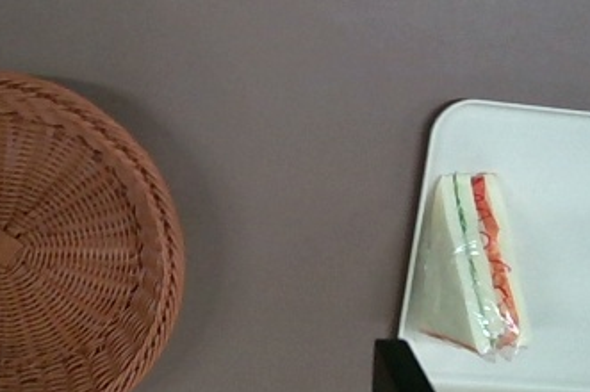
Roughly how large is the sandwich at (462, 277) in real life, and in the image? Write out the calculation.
Actual size ≈ 14.2 cm
Endpoints: (443, 177), (478, 354)
Apparent size = √((478 - 443)² + (354 - 177)²) = 180 px
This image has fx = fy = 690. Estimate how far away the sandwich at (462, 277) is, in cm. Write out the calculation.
Depth = focal length × actual size / apparent size = 690 × 14.2 / 180 = 54.4 cm
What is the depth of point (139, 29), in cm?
54.4
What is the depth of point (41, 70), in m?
0.55
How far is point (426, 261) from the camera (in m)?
0.59
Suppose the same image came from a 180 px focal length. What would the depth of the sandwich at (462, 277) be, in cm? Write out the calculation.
Depth = focal length × actual size / apparent size = 180 × 14.2 / 180 = 14.2 cm
